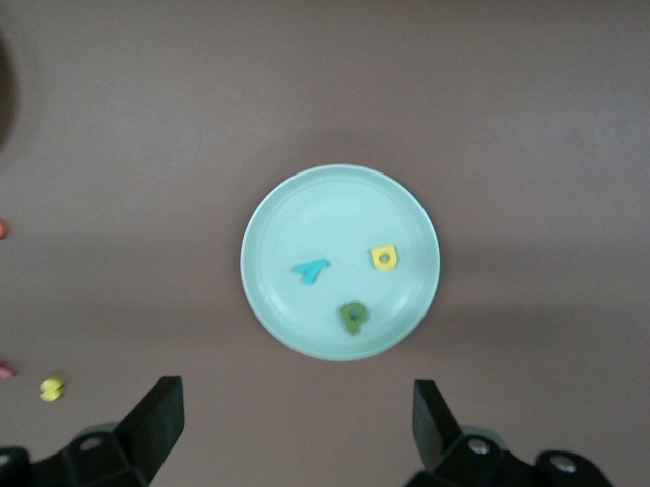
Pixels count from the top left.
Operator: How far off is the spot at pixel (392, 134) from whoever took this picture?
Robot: approximately 39.3 cm
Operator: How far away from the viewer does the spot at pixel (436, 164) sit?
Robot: approximately 39.6 cm
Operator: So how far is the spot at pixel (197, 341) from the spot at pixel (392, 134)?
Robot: approximately 30.9 cm
